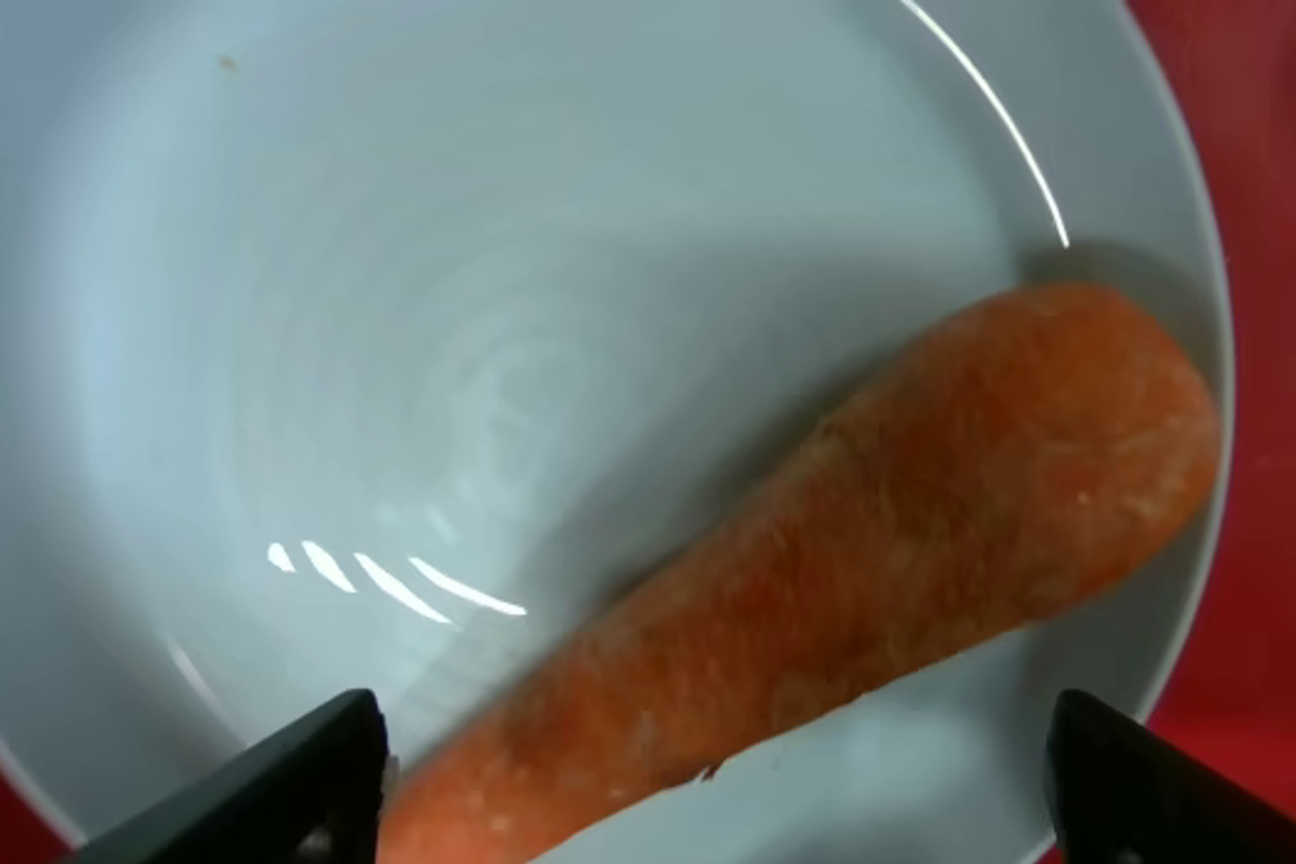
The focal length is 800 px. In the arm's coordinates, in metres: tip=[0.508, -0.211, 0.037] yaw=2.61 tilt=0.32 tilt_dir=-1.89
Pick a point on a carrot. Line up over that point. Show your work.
Carrot: pixel (1003, 472)
Where the gripper would land: (713, 730)
Offset right in the image ≈ 0.030 m
Offset up in the image ≈ 0.032 m
Image right, in the arm's axes = (cos(yaw), sin(yaw)) = (cos(2.61), sin(2.61)) = (-0.862, 0.507)
Image up, in the arm's axes = (-sin(yaw), cos(yaw)) = (-0.507, -0.862)
Move = offset right × image right + offset up × image up = 0.030 × (-0.862, 0.507) + 0.032 × (-0.507, -0.862) = (-0.042, -0.012) m
Target = tip + move = (0.508, -0.211) + (-0.042, -0.012) = (0.466, -0.223) m
Distance to move = √((-0.042)² + (-0.012)²) = 0.044 m
Lined up to begin with (within 0.02 m)? 0.044 ≥ 0.02, so no
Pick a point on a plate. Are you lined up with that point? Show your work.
Plate: pixel (420, 275)
Where the gripper would land: (713, 730)
Offset right in the image ≈ -0.047 m
Offset up in the image ≈ 0.055 m
Image right, in the arm's axes = (cos(yaw), sin(yaw)) = (cos(2.61), sin(2.61)) = (-0.862, 0.507)
Image up, in the arm's axes = (-sin(yaw), cos(yaw)) = (-0.507, -0.862)
Move = offset right × image right + offset up × image up = -0.047 × (-0.862, 0.507) + 0.055 × (-0.507, -0.862) = (0.013, -0.071) m
Target = tip + move = (0.508, -0.211) + (0.013, -0.071) = (0.521, -0.282) m
Distance to move = √(0.013² + (-0.071)²) = 0.072 m
Lined up (within 0.02 m)? 0.072 ≥ 0.02, so no
